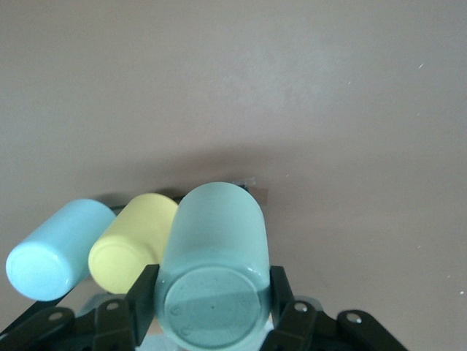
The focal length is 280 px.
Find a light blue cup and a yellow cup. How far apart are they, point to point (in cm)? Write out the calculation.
Light blue cup: pixel (55, 251), depth: about 24.2 cm
Yellow cup: pixel (136, 244), depth: about 23.1 cm
Offset in the image plane: about 7.5 cm
Depth offset = 24.2 - 23.1 = 1.1 cm
Distance = sqrt(offset in the image plane^2 + depth offset^2) = sqrt(7.5^2 + 1.1^2) = 7.6 cm
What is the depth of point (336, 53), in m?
0.343
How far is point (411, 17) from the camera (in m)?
0.333
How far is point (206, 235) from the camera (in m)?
0.146
